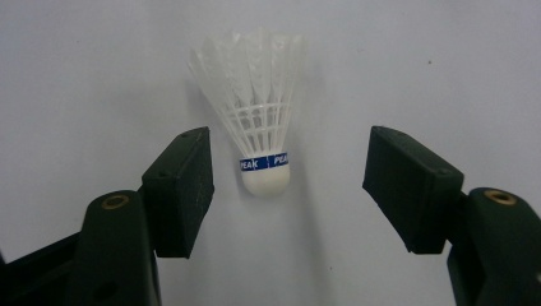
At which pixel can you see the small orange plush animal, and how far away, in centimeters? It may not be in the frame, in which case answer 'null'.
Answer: null
